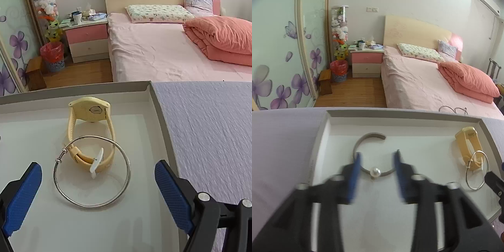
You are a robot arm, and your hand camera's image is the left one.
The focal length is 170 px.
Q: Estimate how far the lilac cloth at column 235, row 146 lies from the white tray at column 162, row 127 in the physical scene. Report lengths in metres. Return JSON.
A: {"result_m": 0.108}
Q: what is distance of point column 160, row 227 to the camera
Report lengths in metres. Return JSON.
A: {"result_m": 0.128}
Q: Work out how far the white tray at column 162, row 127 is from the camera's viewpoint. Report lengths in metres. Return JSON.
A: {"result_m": 0.170}
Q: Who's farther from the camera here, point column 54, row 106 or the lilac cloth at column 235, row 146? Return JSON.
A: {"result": "point column 54, row 106"}
